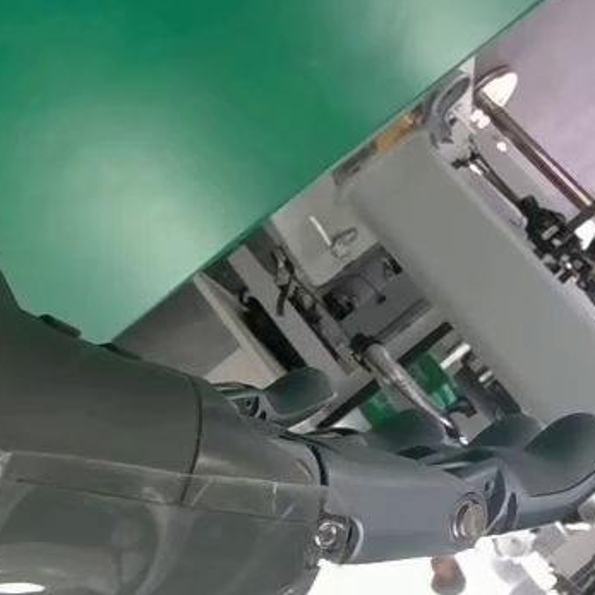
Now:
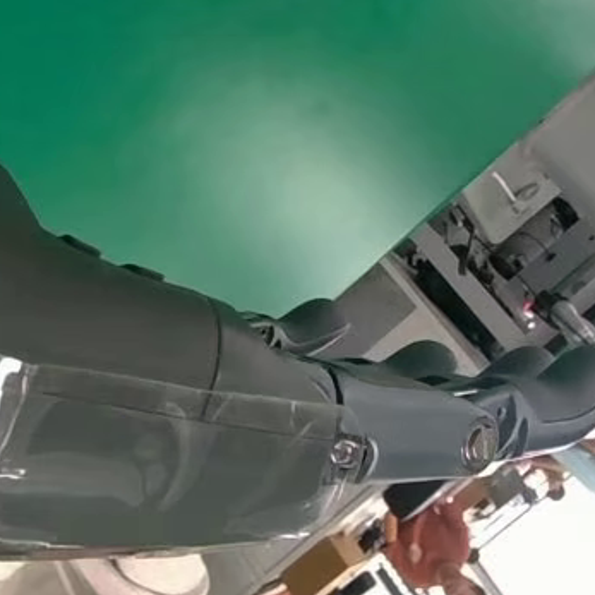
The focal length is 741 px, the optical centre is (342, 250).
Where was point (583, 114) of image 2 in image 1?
[399, 166]
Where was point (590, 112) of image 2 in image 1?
[405, 165]
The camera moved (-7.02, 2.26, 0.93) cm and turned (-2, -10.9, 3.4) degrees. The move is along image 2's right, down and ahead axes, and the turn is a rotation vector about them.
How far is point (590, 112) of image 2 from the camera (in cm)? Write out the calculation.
In image 1: (405, 165)
Lens distortion: small
Without the rotation = (405, 165) rotated by (2, 10.9, -3.4) degrees = (545, 127)
Disparity in x = 545 - 590 = -45 px
Pixels from centre = 545 - 342 = 203 px
Depth = (focal length · move right - pixels from centre · move ahead) / disparity = (741 · (-7.02) - 203 · 0.93) / (-45) = (-5201.82 - 188.79) / (-45) = -5390.61 / (-45) = 119.8 cm
